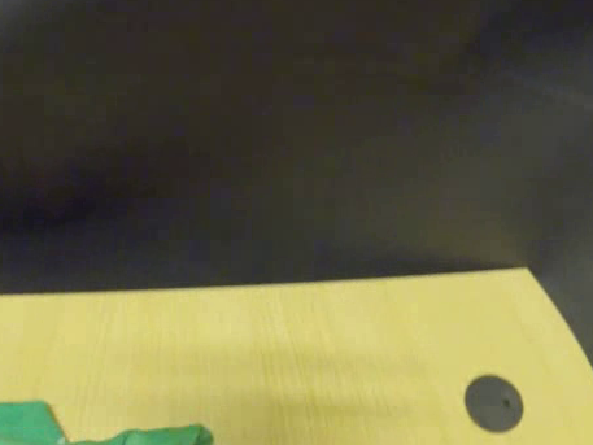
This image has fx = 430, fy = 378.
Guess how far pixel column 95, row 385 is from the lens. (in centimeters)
21.7 centimeters.

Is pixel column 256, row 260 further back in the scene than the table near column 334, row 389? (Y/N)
Y.

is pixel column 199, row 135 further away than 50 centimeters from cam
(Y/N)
N.

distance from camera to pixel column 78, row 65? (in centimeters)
20.7 centimeters.

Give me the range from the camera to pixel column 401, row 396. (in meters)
0.254 meters.

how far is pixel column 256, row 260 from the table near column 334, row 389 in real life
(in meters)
0.133 meters.

